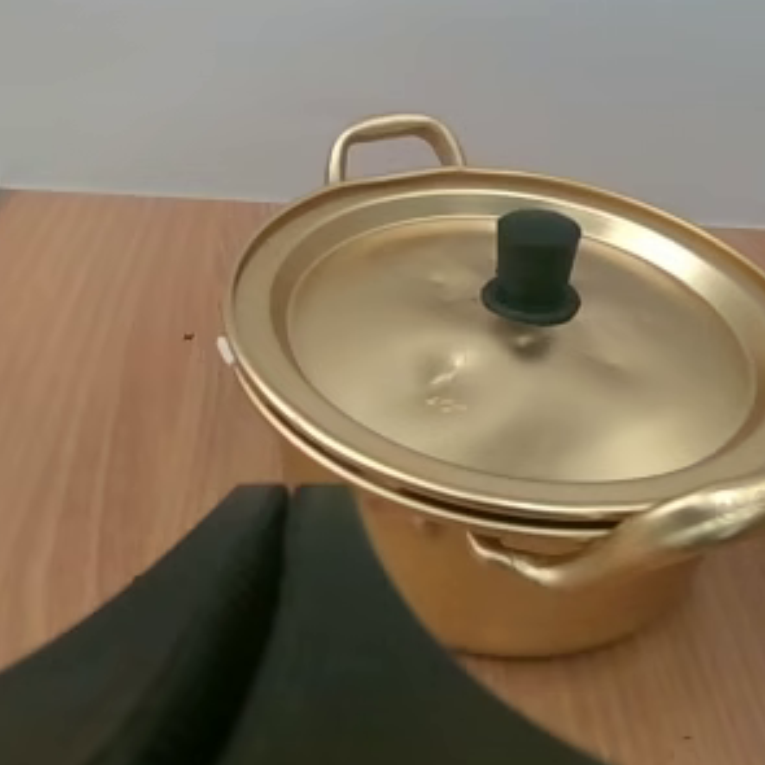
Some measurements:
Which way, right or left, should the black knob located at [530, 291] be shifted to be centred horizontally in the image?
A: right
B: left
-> B
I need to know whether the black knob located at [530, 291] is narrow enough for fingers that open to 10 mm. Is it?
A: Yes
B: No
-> B
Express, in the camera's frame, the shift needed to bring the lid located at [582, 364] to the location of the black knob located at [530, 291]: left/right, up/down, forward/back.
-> 12 mm to the left, then 19 mm up, then 11 mm forward
